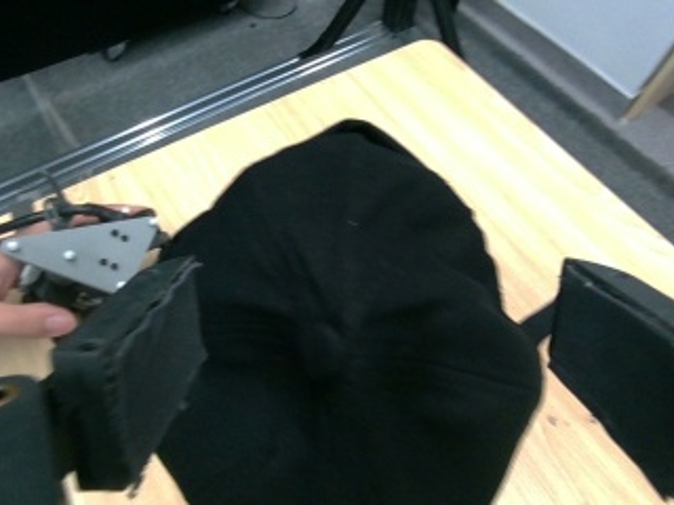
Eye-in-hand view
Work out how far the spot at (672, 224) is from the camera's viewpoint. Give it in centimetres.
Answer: 121.2 centimetres.
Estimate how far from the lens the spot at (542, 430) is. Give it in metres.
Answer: 0.363 metres.
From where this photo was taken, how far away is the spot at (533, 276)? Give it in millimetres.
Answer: 430 millimetres.
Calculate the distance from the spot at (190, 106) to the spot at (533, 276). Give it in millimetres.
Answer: 1197 millimetres.
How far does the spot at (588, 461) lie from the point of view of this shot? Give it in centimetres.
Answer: 35.2 centimetres.
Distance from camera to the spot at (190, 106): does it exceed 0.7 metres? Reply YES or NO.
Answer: YES.
